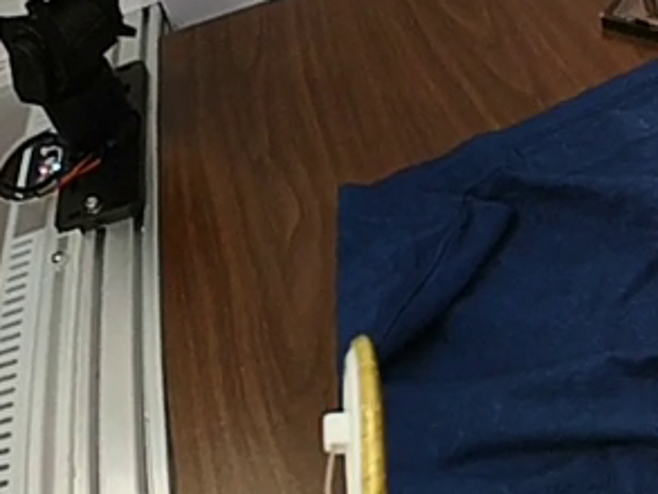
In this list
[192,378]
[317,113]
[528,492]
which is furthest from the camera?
[317,113]

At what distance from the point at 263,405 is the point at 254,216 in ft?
0.472

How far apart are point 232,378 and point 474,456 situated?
144 mm

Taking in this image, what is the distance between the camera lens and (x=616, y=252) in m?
0.399

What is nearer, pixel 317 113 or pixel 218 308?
pixel 218 308

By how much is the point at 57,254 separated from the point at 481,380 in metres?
0.314

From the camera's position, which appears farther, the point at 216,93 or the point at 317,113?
the point at 216,93

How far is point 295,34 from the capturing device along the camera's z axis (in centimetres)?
64.3

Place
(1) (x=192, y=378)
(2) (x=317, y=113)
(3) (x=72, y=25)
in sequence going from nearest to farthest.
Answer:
1. (1) (x=192, y=378)
2. (3) (x=72, y=25)
3. (2) (x=317, y=113)

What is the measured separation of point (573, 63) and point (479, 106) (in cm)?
8.3

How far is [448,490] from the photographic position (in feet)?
1.090

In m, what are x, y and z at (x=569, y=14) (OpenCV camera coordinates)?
(0.192, -0.185, 0.570)

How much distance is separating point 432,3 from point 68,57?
0.310m

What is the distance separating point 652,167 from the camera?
0.426 metres

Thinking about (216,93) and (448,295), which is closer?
(448,295)

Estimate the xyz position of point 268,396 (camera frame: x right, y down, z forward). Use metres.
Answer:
(-0.033, 0.080, 0.405)

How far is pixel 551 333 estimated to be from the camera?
0.378 m

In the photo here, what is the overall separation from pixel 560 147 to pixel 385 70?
16.8 centimetres

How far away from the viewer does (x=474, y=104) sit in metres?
0.522

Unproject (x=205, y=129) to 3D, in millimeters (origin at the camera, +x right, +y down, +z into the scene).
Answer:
(-96, -90, 582)

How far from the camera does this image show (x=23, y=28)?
47.1 centimetres

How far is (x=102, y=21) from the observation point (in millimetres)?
506

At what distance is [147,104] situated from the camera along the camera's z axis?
62.4 centimetres
